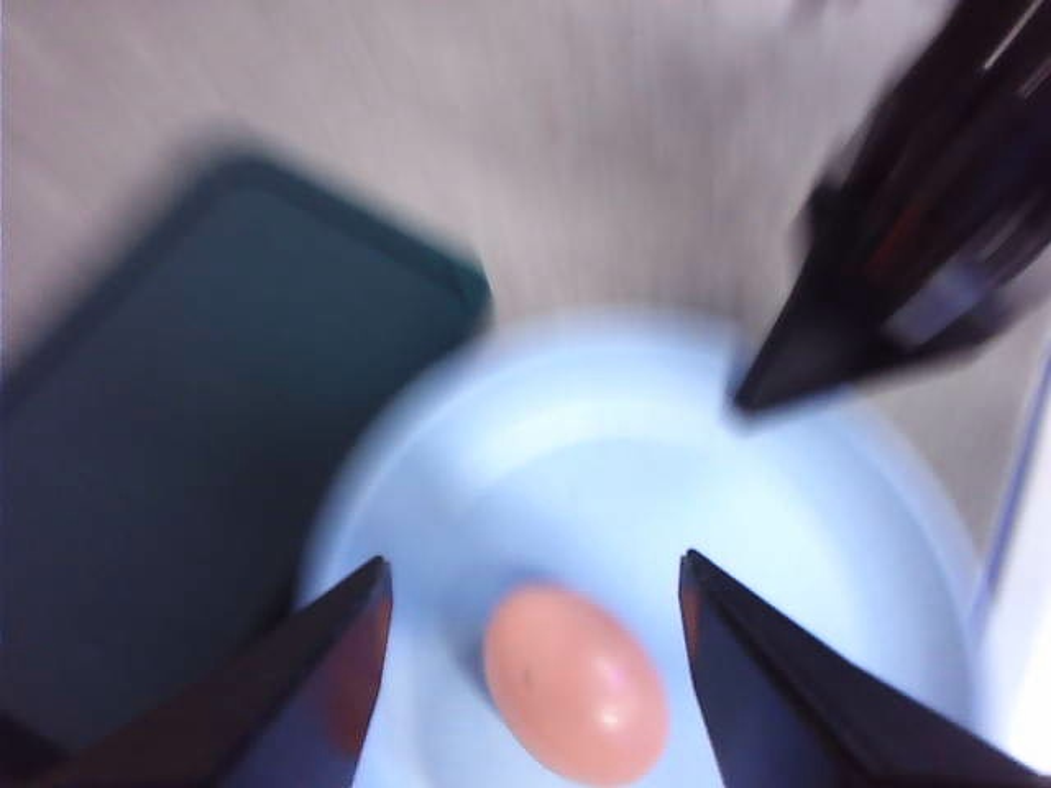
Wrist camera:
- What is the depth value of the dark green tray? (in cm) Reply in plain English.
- 28.7 cm or so.
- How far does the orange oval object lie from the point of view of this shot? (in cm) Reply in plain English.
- Somewhere near 21.0 cm.
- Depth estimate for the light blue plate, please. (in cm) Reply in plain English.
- Somewhere near 28.0 cm.
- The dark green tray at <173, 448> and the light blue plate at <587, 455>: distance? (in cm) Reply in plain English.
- I get 15.8 cm.
